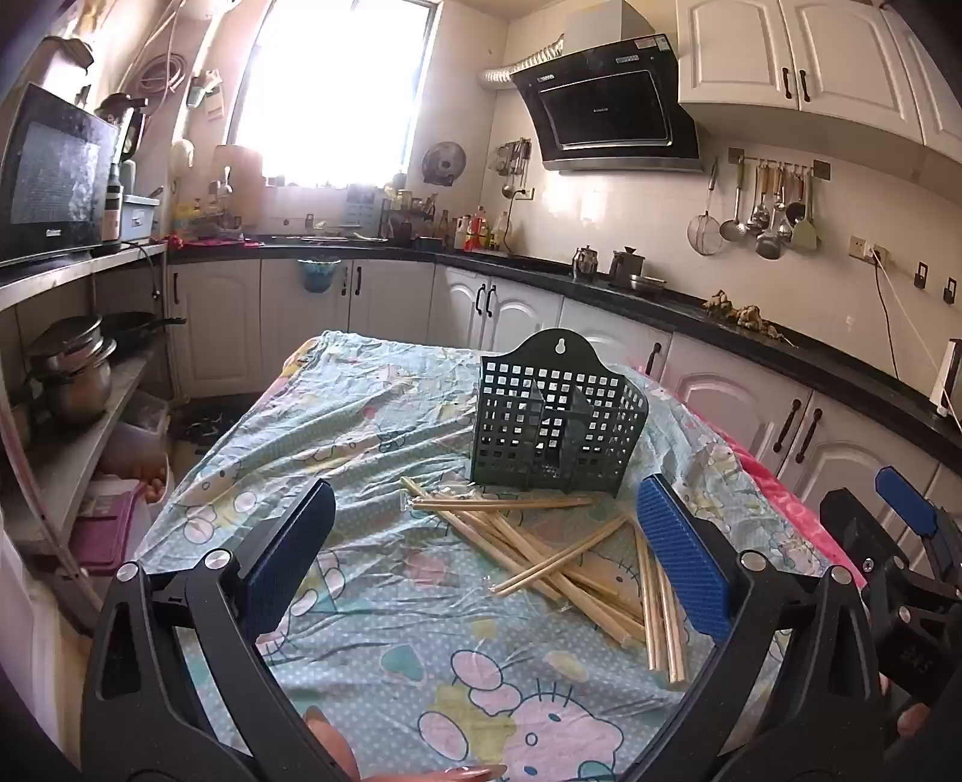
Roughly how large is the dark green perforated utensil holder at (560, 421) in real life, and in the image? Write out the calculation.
Real size: about 17.7 cm
Opposite edges: (554, 489), (569, 329)
Size in the image = sqrt((569 - 554)^2 + (489 - 329)^2) = 161 px
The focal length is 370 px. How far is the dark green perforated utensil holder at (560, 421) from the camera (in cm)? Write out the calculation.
Distance from the camera = focal length * real size / size in the image = 370 * 17.7 / 161 = 40.7 cm
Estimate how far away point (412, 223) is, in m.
1.981
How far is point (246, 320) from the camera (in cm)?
129.9
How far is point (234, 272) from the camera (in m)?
1.193
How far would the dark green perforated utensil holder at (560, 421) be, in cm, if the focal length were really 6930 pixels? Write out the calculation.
Distance from the camera = focal length * real size / size in the image = 6930 * 17.7 / 161 = 761.9 cm
